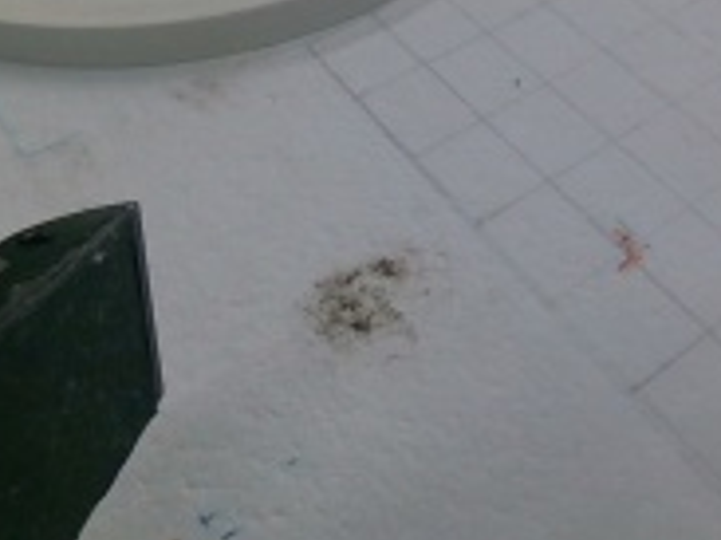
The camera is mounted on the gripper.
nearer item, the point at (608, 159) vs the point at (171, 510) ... The point at (171, 510).
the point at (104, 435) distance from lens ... 88 millimetres.
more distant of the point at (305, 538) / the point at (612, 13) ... The point at (612, 13).
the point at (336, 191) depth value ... 185 millimetres.
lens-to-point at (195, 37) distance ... 208 millimetres.
